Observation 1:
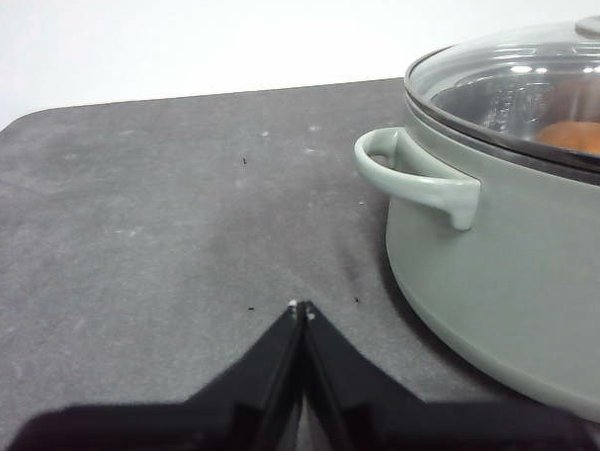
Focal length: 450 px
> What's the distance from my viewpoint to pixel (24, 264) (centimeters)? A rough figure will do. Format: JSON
{"value_cm": 37}
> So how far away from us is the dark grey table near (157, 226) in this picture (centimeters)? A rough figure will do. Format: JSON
{"value_cm": 40}
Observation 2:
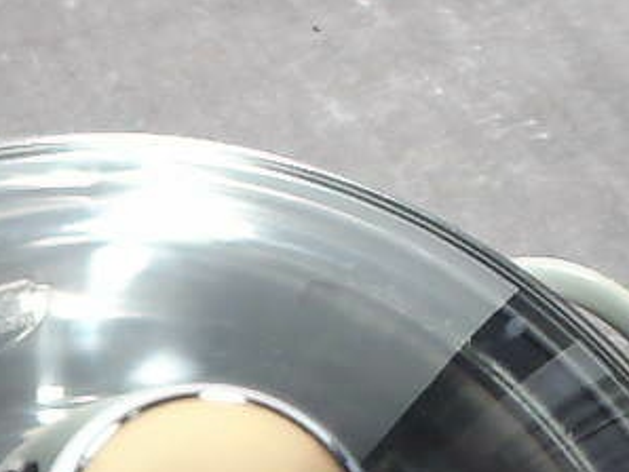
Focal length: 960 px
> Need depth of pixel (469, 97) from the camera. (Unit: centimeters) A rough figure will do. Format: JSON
{"value_cm": 50}
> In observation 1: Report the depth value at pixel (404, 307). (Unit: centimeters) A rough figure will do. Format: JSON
{"value_cm": 30}
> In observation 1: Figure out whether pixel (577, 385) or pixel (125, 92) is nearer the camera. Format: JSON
{"value": "pixel (577, 385)"}
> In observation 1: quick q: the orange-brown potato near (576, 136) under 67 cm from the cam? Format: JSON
{"value": true}
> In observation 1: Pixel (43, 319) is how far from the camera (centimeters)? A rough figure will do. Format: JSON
{"value_cm": 31}
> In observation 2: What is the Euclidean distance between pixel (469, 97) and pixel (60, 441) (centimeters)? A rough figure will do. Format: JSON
{"value_cm": 38}
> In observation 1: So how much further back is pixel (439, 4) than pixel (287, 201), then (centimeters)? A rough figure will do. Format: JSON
{"value_cm": 30}
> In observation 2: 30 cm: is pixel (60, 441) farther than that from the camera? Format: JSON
{"value": false}
